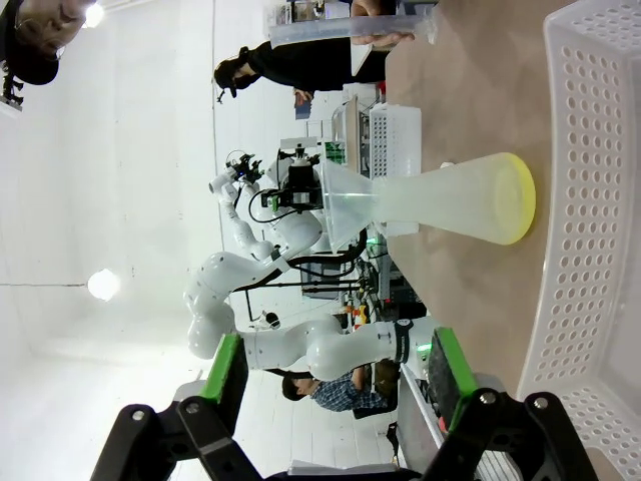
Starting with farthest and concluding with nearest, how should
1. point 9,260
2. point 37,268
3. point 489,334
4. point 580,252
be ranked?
point 37,268
point 9,260
point 489,334
point 580,252

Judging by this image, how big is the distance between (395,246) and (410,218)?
2.194ft

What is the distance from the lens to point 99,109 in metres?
4.000

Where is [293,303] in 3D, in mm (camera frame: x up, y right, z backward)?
(-725, -371, -4600)

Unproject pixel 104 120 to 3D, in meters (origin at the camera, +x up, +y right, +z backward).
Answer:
(1.710, -2.962, -4.077)

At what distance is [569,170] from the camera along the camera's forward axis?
0.648 feet

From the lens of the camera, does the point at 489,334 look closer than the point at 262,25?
Yes

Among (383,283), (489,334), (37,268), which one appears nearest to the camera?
(489,334)

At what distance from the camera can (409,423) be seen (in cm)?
114.7

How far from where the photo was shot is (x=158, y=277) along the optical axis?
192.43 inches

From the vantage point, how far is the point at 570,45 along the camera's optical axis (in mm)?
173

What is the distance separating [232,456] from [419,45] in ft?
2.571

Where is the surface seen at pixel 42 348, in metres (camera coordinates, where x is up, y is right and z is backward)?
(-1.446, -3.997, -3.900)

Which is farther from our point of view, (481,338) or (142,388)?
(142,388)

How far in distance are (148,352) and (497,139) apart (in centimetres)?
493.0

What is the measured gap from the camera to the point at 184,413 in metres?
0.090

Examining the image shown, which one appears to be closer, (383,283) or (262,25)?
(383,283)

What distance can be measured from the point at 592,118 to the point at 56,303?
5699 millimetres

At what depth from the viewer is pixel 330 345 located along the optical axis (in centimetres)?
91.9

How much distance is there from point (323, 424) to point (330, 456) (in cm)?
42.5

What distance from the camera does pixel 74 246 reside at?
4322 mm

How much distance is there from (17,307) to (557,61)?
551.0 centimetres

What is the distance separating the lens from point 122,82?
12.903 ft
